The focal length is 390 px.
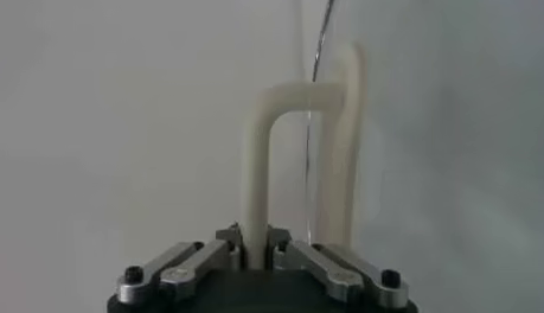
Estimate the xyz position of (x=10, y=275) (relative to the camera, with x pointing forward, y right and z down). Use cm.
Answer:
(44.4, -31.5, 14.3)

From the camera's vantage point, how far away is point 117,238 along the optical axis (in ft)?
1.509

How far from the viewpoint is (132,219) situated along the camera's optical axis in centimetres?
45.8

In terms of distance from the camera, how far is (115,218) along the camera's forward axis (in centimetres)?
45.5

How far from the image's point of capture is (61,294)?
46.1 cm

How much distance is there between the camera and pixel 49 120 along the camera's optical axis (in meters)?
0.420

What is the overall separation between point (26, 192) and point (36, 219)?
0.113 feet

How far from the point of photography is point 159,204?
46.0cm

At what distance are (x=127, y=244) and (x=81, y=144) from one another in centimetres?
13.3

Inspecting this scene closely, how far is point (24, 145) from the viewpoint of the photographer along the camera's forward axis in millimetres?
420

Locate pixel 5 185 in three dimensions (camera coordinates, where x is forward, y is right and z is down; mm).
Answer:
(424, -309, 34)

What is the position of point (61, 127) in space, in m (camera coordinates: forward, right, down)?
(0.424, -0.241, -0.033)

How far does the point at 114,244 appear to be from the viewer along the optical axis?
0.461 m

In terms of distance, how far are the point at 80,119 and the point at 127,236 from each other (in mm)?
150

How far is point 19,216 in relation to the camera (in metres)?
0.434
